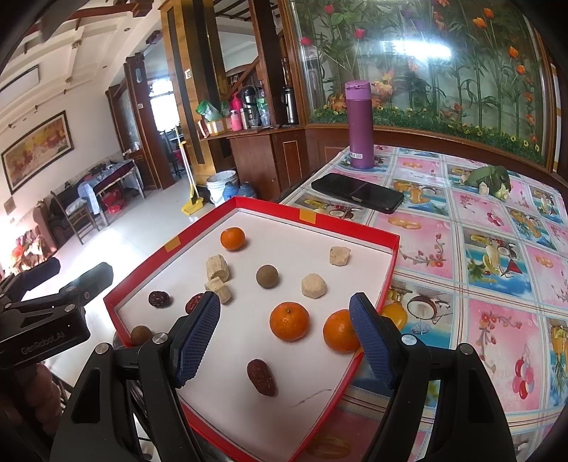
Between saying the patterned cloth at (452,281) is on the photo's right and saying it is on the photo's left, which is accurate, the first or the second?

the first

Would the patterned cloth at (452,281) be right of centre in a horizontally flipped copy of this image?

no

